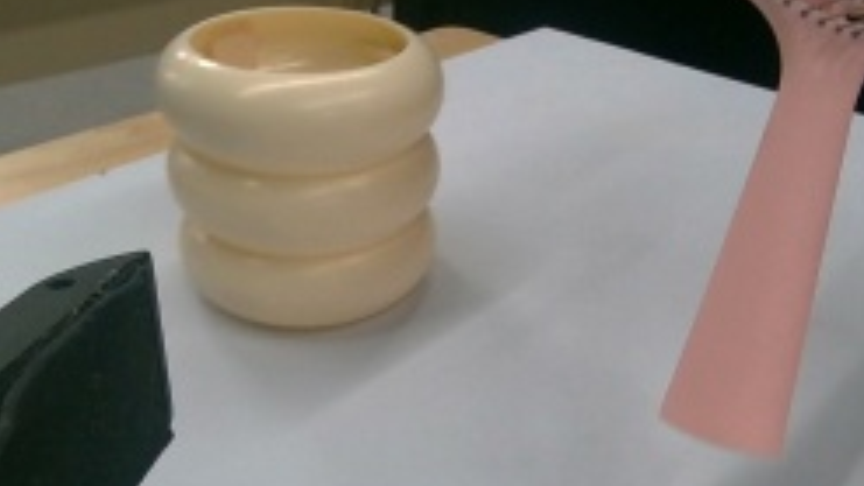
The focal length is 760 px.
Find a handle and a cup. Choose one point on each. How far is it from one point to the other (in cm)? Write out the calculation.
Handle: pixel (767, 267), depth ≈ 18.9 cm
Cup: pixel (299, 162), depth ≈ 24.9 cm
Difference in the image plane ≈ 13.4 cm
Depth difference = 24.9 - 18.9 = 6.0 cm
Distance = sqrt(difference in the image plane^2 + depth difference^2) = sqrt(13.4^2 + 6.0^2) = 14.7 cm
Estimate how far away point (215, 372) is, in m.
0.27
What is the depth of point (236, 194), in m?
0.26
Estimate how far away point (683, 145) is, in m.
0.45
